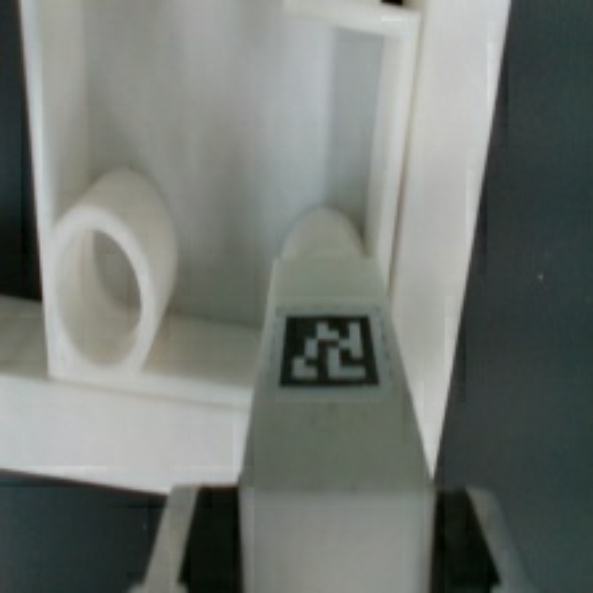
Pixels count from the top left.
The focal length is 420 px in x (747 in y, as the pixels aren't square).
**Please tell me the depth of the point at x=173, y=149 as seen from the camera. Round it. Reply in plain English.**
Approximately 14 cm.

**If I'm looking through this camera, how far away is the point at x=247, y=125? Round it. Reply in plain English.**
Approximately 14 cm.

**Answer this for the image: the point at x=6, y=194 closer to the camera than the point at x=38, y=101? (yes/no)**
No

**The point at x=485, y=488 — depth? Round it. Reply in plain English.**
Close to 17 cm.

